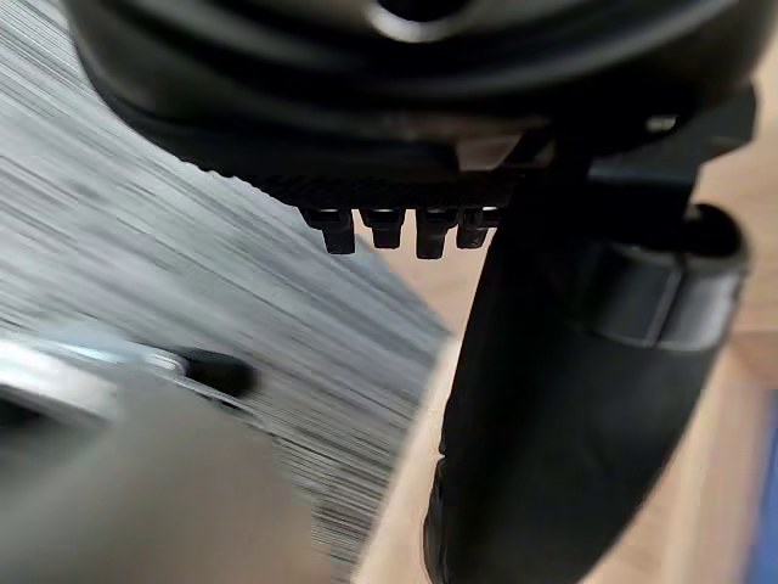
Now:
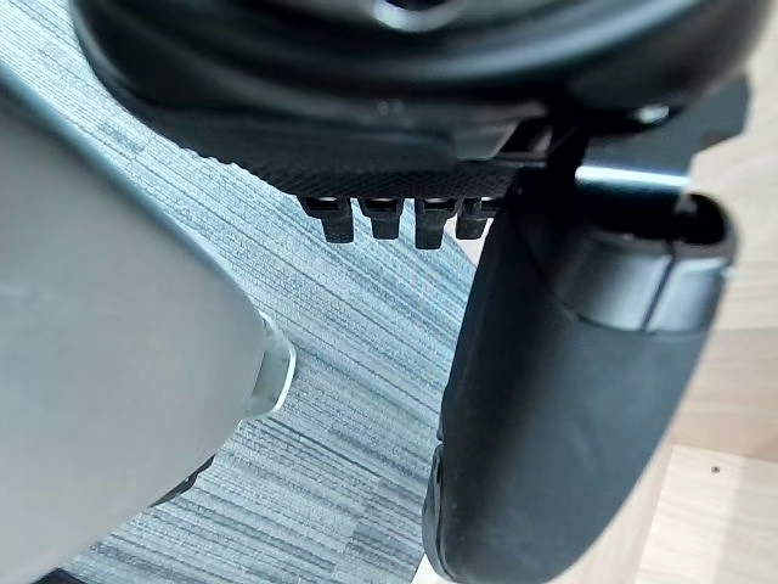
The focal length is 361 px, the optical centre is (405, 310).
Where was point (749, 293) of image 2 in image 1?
hidden
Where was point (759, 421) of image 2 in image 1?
hidden
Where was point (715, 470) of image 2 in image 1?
hidden
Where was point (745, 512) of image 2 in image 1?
hidden
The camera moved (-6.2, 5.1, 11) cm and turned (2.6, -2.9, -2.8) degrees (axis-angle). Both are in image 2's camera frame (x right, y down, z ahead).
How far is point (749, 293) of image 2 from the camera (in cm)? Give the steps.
Match in image 1: hidden, so can't triangulate
Depth ≈ 32.9 cm
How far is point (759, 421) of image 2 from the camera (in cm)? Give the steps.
Match in image 1: hidden, so can't triangulate
Depth ≈ 44.9 cm
